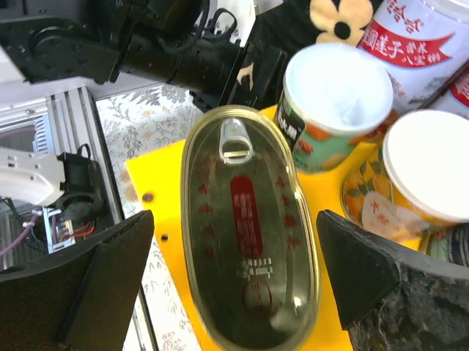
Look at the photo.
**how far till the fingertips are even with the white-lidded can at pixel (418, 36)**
About 7.6cm

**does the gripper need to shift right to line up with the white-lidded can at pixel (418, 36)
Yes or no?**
Yes

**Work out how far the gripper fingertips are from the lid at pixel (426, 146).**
About 10.9cm

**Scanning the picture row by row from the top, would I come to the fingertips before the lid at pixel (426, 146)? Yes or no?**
No

